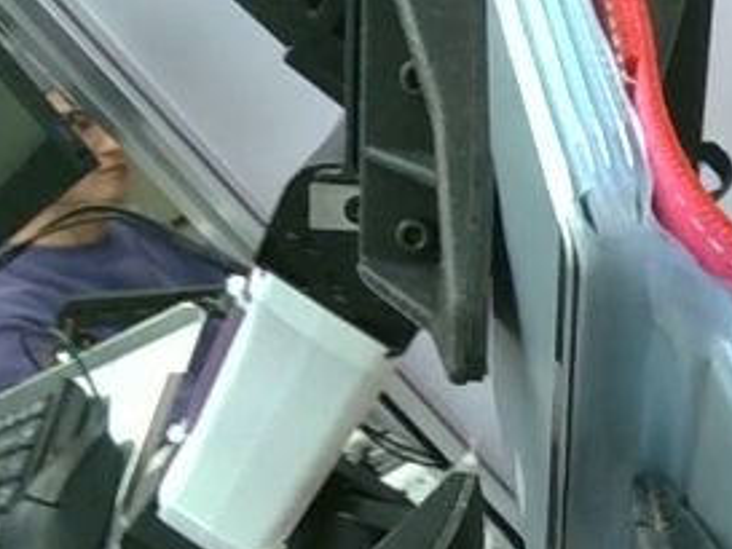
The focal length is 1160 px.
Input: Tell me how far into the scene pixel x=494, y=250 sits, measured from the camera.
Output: I'd estimate 16.5 cm.
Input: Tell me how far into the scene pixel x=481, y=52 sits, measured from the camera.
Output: I'd estimate 17.7 cm.
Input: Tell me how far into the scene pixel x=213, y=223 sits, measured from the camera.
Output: I'd estimate 75.1 cm.
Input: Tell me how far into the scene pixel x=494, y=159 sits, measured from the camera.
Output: I'd estimate 16.6 cm.
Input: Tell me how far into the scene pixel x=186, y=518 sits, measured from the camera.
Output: I'd estimate 48.1 cm.
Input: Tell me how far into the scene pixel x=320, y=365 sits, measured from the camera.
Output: I'd estimate 40.9 cm.
